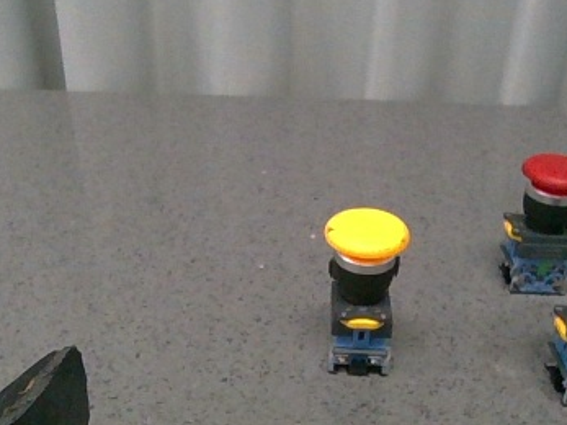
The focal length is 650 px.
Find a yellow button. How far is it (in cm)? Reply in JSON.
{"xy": [360, 232], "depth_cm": 29.6}
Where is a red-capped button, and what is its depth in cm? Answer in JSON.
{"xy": [562, 175], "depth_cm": 34.8}
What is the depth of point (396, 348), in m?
0.338
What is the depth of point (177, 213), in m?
0.464
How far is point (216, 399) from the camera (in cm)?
30.4
